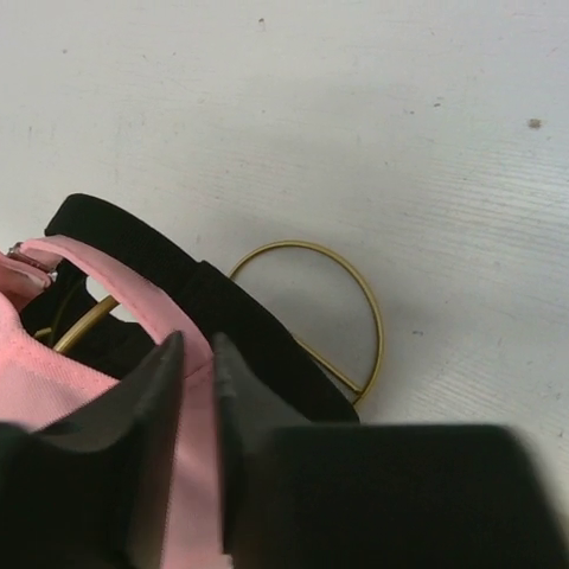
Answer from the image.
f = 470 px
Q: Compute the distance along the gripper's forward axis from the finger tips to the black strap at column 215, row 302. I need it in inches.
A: 1.0 in.
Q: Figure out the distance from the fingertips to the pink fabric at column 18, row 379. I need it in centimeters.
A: 6.0 cm away.
